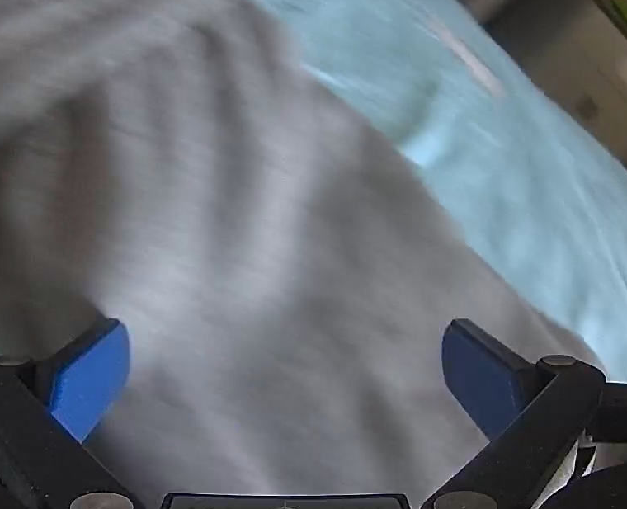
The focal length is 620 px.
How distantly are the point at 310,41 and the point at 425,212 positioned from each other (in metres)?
0.153

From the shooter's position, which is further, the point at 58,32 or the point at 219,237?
the point at 219,237

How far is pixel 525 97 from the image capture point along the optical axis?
53.9cm

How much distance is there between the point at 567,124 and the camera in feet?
2.004

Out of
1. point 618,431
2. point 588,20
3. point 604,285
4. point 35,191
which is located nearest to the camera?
point 618,431

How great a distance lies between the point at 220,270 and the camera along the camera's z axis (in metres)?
0.212

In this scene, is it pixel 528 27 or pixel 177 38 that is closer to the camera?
pixel 177 38

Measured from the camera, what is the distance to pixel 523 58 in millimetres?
1419

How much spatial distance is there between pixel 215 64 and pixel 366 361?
0.130 metres

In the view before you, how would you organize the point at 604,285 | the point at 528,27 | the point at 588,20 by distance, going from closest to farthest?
the point at 604,285 < the point at 588,20 < the point at 528,27

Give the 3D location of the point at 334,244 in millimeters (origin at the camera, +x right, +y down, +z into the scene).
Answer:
(9, -4, 257)

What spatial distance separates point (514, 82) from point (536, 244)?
0.652 ft

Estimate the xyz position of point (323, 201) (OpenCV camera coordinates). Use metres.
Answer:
(0.004, -0.022, 0.261)

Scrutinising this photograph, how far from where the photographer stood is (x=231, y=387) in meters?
0.199

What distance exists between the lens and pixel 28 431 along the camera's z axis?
0.076 meters

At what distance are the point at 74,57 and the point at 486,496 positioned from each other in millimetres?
176

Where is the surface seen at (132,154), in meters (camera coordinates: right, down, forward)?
(-0.059, -0.032, 0.194)

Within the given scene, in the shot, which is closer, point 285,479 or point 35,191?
point 35,191

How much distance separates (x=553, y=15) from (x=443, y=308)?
1.368 meters

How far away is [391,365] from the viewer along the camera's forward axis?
0.821ft

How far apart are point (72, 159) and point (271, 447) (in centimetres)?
11.2

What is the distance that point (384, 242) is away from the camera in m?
0.273

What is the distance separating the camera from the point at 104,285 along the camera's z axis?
17.5cm
